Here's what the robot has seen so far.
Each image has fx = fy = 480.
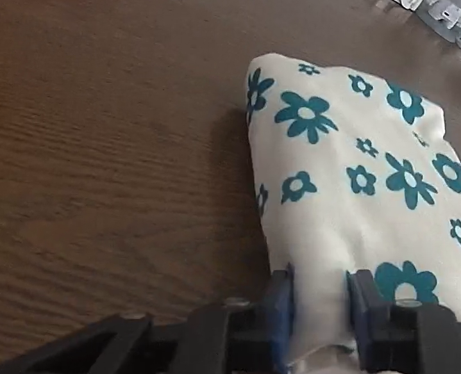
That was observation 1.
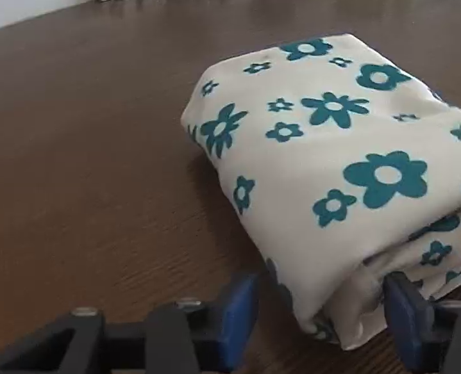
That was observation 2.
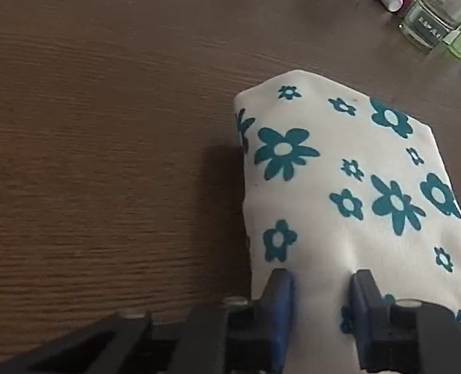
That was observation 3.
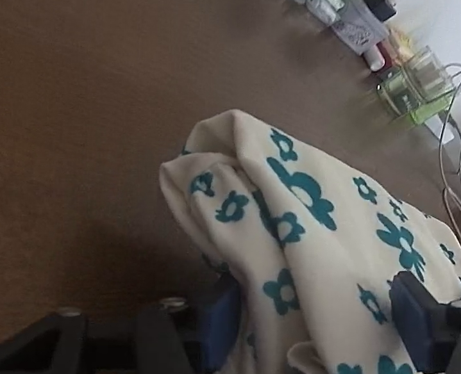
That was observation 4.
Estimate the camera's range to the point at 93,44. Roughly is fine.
Roughly 249 mm.
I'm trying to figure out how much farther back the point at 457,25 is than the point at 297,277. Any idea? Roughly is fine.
Around 741 mm deeper.
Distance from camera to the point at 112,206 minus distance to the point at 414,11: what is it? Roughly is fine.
Roughly -610 mm.
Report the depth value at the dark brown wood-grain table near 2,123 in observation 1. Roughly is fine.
Its depth is about 184 mm.
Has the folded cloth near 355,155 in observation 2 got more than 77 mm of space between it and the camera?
yes
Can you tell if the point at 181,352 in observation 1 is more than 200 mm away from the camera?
no
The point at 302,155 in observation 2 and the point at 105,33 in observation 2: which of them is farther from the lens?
That's the point at 105,33 in observation 2.
